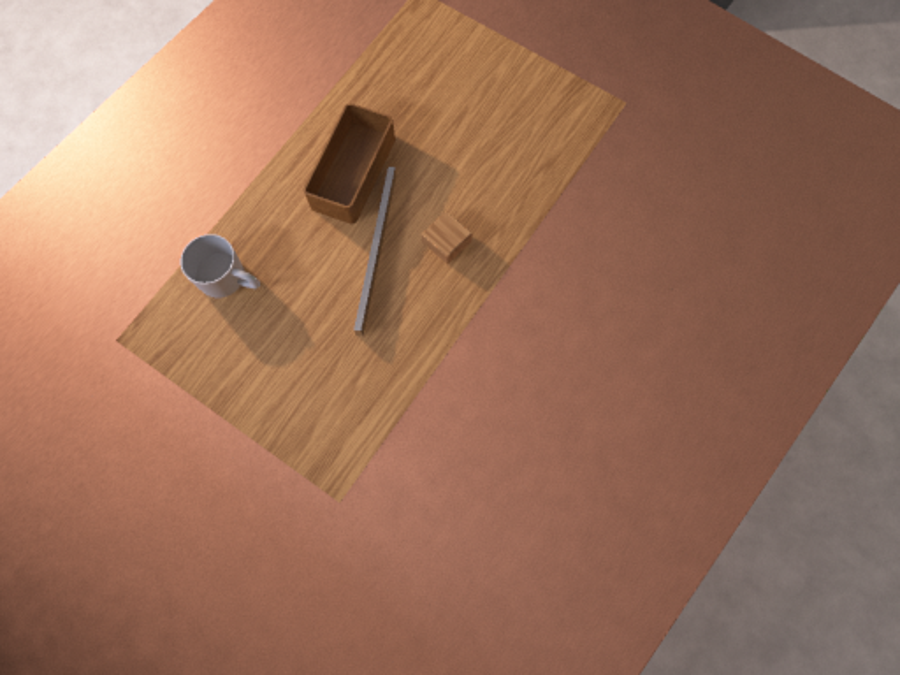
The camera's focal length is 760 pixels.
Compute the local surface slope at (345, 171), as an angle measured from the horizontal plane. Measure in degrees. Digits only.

0

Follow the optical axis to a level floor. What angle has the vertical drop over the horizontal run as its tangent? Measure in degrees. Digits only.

72

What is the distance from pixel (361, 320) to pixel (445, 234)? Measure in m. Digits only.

0.164

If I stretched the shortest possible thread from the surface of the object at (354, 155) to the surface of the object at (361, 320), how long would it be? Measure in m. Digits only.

0.015

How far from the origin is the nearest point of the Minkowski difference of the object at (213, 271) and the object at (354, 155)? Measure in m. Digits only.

0.121

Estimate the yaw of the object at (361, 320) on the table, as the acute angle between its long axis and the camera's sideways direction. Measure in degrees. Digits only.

81

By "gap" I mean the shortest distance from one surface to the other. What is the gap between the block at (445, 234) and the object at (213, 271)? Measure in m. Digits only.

0.224

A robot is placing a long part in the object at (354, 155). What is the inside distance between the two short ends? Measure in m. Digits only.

0.148

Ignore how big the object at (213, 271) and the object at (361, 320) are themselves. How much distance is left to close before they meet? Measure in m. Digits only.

0.134

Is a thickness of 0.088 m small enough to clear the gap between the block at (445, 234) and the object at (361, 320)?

no

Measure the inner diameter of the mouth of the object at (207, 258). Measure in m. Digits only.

0.067

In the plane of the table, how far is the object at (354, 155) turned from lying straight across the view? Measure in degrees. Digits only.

69

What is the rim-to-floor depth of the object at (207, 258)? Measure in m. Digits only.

0.049

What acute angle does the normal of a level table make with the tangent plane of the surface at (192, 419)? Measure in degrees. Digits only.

90

